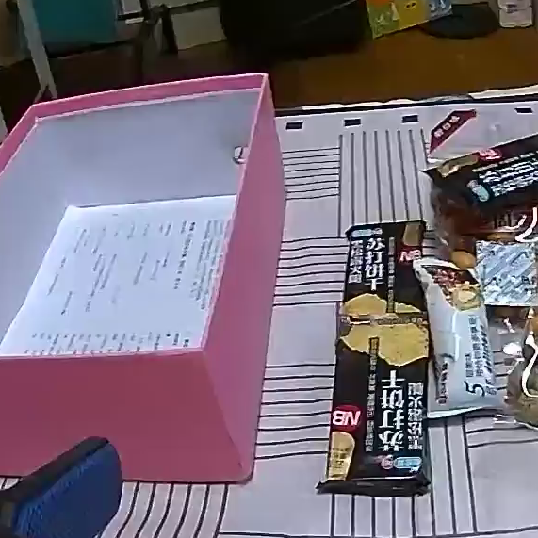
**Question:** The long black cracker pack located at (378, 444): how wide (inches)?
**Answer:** Probably around 2.1 inches.

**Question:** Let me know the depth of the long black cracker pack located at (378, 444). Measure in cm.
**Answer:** I'd say 36.0 centimetres.

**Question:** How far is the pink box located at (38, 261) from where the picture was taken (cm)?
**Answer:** The camera is 52.5 centimetres from the pink box located at (38, 261).

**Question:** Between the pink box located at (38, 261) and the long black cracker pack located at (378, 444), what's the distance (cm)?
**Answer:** Close to 32.3 centimetres.

